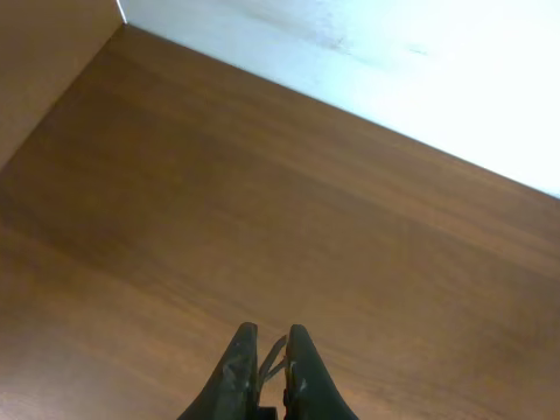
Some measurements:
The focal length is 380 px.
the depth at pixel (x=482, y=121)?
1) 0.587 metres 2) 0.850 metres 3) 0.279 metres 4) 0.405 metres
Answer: 1) 0.587 metres
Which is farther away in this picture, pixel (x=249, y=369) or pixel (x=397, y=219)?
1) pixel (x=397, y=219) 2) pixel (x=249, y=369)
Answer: 1) pixel (x=397, y=219)
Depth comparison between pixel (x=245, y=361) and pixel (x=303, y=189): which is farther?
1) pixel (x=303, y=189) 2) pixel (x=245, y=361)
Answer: 1) pixel (x=303, y=189)
